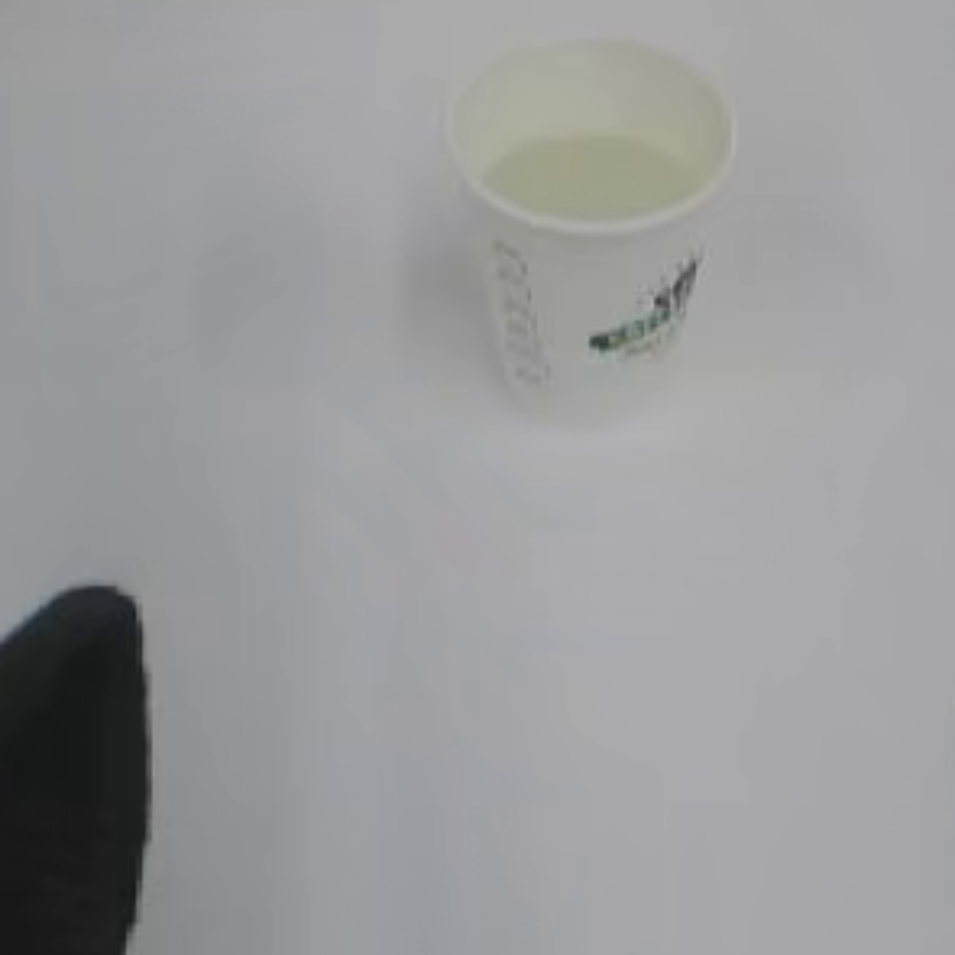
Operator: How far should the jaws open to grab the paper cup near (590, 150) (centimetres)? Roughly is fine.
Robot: 7 centimetres
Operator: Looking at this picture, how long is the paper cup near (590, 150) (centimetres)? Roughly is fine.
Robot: 11 centimetres
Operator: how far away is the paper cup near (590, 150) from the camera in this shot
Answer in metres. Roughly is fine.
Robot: 0.52 metres
